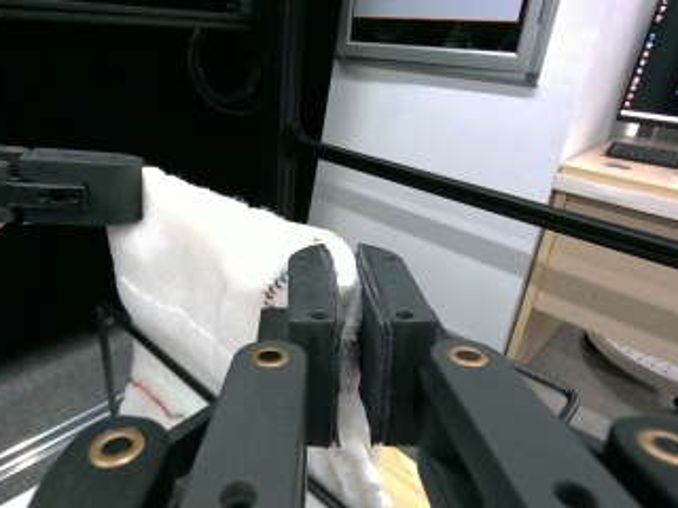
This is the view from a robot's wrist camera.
Verify: the point at (676,66) has smaller depth from the camera than the towel at (204,263). Write 1 for yes and 0 for no.
0
Verify: the point at (547,255) has smaller depth from the camera than the point at (234,185). Write 1 for yes and 0 for no.
1
Verify: the point at (13,441) has smaller depth from the camera than the point at (522,481). Write 1 for yes and 0 for no.
0
Tell me the distance from the viewpoint to the point at (117,132). Answer in centimetres.
118 centimeters.
What's the camera's distance to the point at (515,22)? Answer in centimetres.
111 centimeters.
